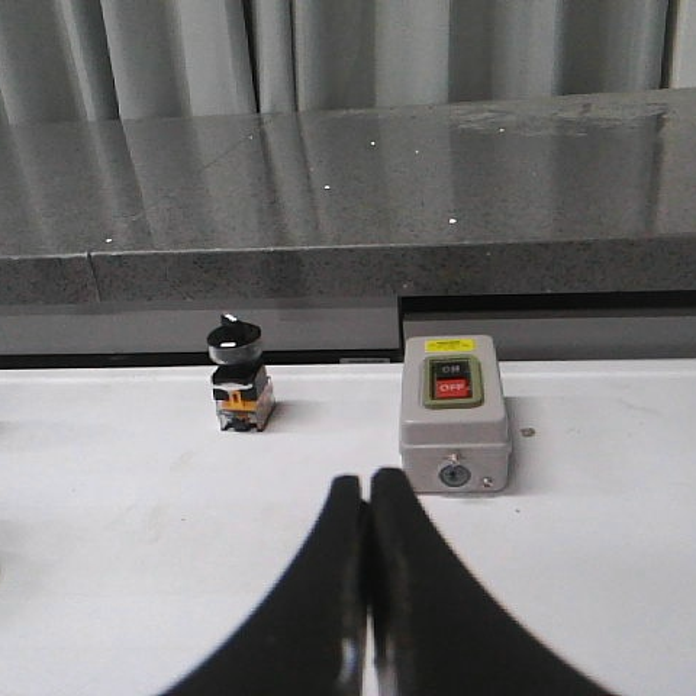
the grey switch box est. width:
5.6 centimeters.
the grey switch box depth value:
37.7 centimeters.
